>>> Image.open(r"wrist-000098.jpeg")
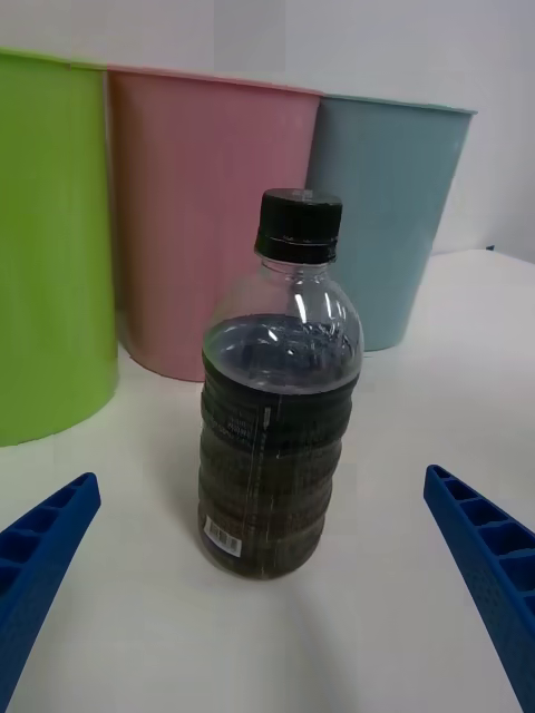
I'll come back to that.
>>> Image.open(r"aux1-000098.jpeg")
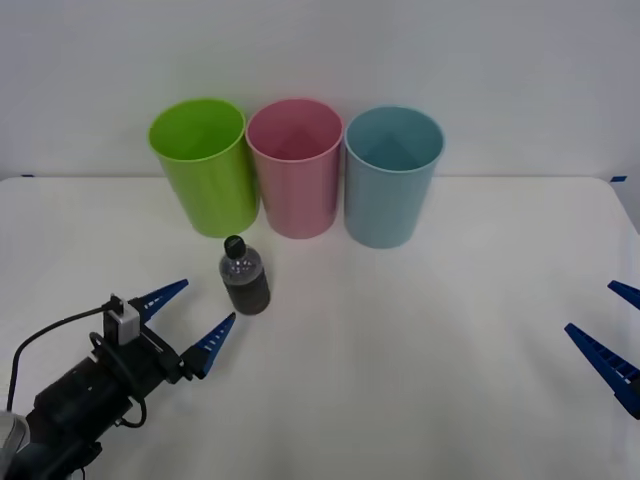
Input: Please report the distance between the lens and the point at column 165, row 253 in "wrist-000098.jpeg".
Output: approximately 12.5 inches
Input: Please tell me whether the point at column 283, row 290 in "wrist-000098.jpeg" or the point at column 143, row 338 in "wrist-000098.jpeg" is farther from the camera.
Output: the point at column 143, row 338 in "wrist-000098.jpeg"
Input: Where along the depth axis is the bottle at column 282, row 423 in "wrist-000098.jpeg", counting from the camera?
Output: approximately 6.7 inches
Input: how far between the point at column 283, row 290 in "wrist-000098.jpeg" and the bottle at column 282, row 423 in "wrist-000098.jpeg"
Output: approximately 2.0 inches
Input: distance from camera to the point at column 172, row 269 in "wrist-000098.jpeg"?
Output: approximately 12.8 inches
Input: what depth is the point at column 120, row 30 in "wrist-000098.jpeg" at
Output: approximately 13.8 inches
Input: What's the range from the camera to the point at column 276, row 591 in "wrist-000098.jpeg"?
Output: approximately 8.6 inches
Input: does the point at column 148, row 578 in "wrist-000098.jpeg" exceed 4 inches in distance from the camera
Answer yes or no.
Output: yes
